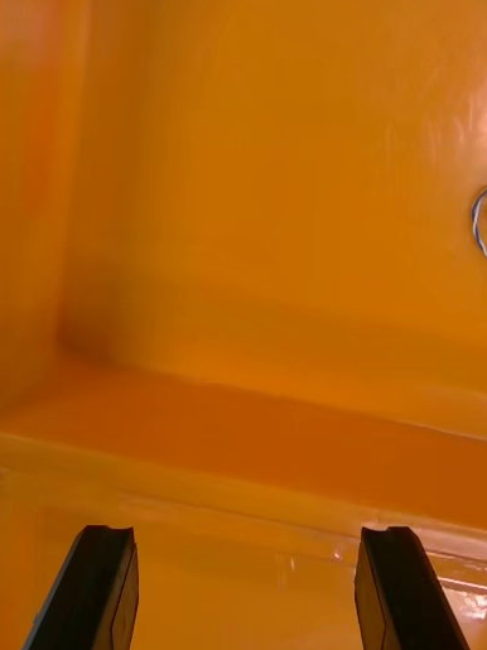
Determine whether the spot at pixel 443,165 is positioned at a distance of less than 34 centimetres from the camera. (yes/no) Yes
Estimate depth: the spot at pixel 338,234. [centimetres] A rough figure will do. 23
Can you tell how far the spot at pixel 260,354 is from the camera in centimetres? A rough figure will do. 25
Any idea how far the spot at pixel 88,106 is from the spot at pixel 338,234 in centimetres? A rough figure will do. 12
